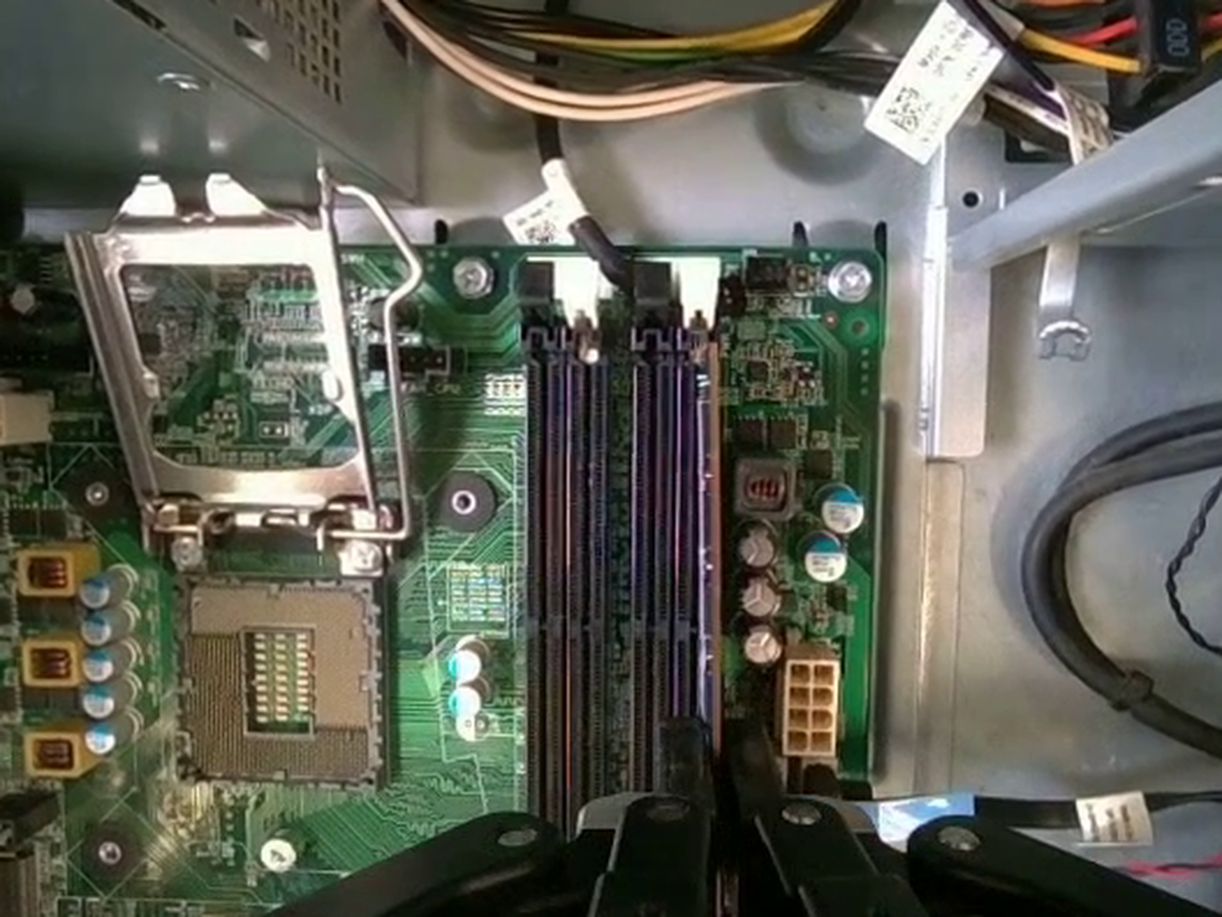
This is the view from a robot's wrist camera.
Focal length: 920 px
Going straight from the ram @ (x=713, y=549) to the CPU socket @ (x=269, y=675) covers 0.094 m.
